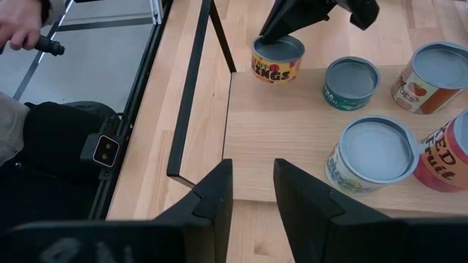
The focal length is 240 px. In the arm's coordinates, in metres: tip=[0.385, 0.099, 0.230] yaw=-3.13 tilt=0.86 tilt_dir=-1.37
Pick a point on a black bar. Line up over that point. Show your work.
Black bar: pixel (191, 95)
Going straight down, the gripper lands at: (279, 227)
Offset right in the image ≈ -0.062 m
Offset up in the image ≈ 0.094 m
Image right, in the arm's axes = (cos(yaw), sin(yaw)) = (cos(-3.13), sin(-3.13)) = (-1.000, -0.012)
Image up, in the arm's axes = (-sin(yaw), cos(yaw)) = (0.012, -1.000)
Move = offset right × image right + offset up × image up = -0.062 × (-1.000, -0.012) + 0.094 × (0.012, -1.000) = (0.063, -0.093) m
New position = tip + move = (0.385, 0.099) + (0.063, -0.093) = (0.448, 0.006) m
Distance to move = √(0.063² + (-0.093)²) = 0.112 m
Lined up already (within 0.02 m)? 0.112 ≥ 0.02, so no
